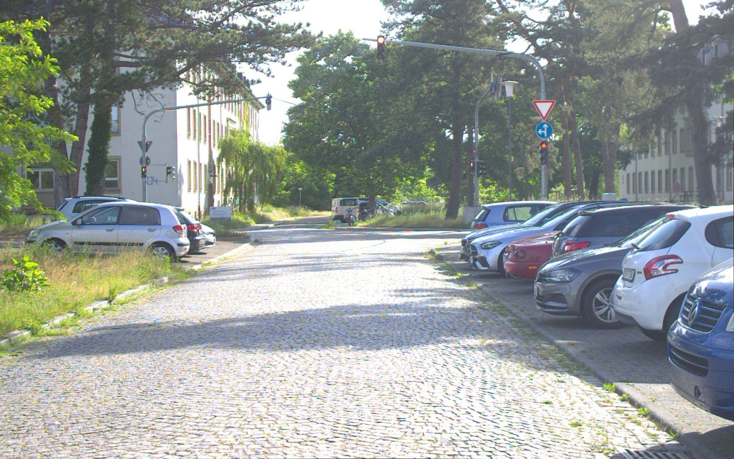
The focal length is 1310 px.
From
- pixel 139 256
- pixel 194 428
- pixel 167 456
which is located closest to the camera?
pixel 167 456

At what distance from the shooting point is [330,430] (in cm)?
881

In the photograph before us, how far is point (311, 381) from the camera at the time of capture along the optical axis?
11.0 metres

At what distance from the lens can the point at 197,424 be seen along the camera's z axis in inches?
360

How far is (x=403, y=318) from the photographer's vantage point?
17036 mm

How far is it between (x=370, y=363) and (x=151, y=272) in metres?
12.7

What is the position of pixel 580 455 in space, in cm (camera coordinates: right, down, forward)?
(136, 144, 825)

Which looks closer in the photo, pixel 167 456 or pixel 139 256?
pixel 167 456

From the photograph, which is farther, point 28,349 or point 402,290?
point 402,290

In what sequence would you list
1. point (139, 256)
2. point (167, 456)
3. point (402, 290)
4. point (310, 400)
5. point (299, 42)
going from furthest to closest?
1. point (299, 42)
2. point (139, 256)
3. point (402, 290)
4. point (310, 400)
5. point (167, 456)

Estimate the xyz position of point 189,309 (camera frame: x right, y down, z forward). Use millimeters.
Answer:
(-2514, 1200, 18751)

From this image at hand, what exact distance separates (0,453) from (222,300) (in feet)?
38.9

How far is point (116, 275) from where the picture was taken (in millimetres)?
23261

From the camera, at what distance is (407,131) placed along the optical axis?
75836 mm

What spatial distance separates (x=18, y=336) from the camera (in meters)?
14.6

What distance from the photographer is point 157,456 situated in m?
7.90

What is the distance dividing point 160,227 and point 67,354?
675 inches

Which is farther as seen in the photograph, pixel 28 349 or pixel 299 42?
pixel 299 42

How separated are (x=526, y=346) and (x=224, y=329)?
361cm

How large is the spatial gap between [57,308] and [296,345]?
481 cm

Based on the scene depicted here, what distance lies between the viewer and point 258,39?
49475 millimetres

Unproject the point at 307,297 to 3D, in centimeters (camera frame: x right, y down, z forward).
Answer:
(-89, 111, 2023)

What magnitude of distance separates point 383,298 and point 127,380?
29.2 ft
